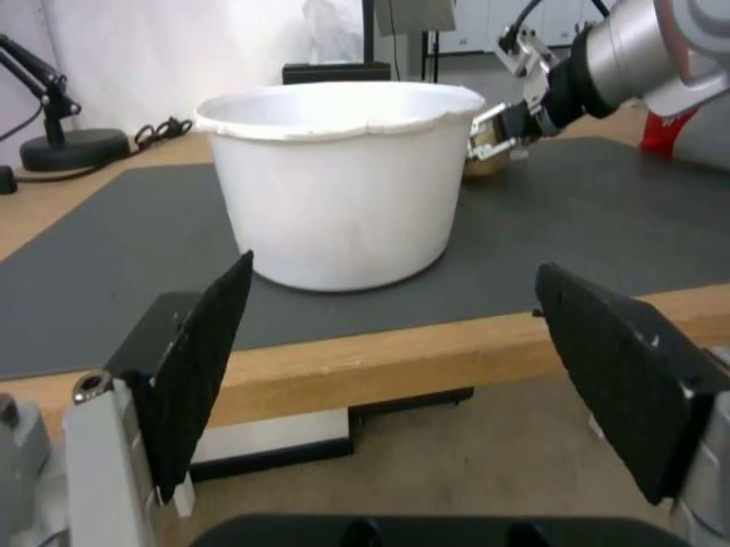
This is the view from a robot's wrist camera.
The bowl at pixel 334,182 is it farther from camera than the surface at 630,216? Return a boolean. false
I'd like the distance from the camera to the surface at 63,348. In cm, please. approx. 23.2 centimetres
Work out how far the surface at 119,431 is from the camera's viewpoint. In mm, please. approx. 68 millimetres
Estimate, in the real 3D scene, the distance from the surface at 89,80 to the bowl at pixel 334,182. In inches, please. approx. 29.9 inches
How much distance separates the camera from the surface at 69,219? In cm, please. approx. 39.2 centimetres
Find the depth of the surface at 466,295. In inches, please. approx. 10.9 inches
